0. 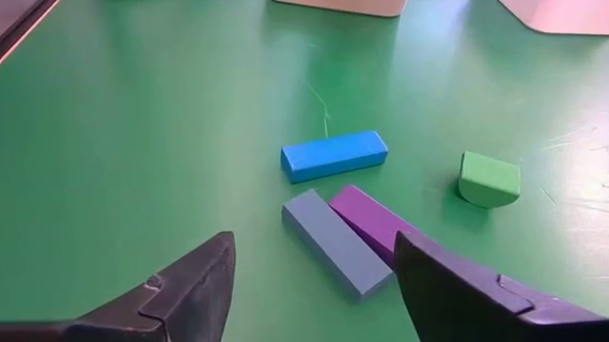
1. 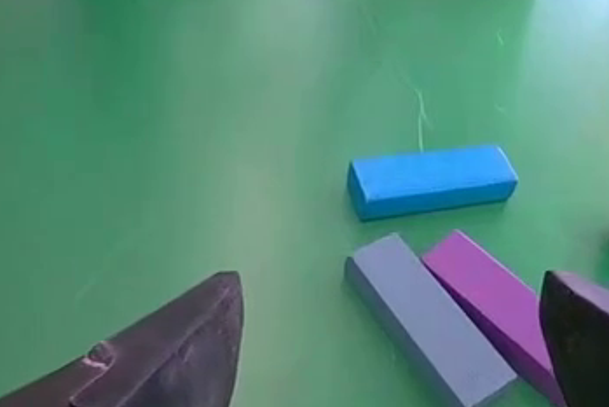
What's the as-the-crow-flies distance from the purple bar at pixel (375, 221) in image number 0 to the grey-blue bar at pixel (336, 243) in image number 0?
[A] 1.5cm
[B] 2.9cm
[B] 2.9cm
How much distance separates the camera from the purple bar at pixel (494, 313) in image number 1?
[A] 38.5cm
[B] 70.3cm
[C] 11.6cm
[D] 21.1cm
[D] 21.1cm
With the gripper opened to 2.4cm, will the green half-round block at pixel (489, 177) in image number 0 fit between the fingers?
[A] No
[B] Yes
[A] No
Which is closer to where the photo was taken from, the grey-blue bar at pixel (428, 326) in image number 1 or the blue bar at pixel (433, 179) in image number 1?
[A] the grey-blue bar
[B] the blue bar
[A] the grey-blue bar
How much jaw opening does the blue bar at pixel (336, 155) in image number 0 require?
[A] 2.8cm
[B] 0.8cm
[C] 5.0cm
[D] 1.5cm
[A] 2.8cm
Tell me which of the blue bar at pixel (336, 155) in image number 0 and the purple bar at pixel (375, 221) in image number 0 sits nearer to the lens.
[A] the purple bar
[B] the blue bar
[A] the purple bar
